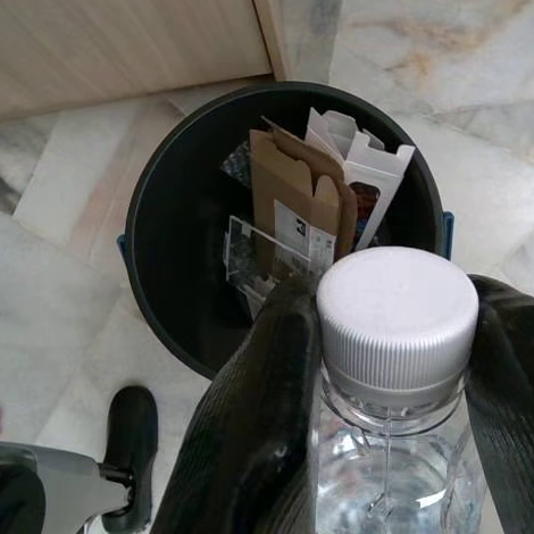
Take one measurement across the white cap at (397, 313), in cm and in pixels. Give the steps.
Physical span ≈ 3.1 cm
Endpoints: (397, 247), (397, 406)
Span in the image = 406 - 247 = 159 px
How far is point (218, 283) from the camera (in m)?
0.600
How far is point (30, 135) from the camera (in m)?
0.762
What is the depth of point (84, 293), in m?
0.706
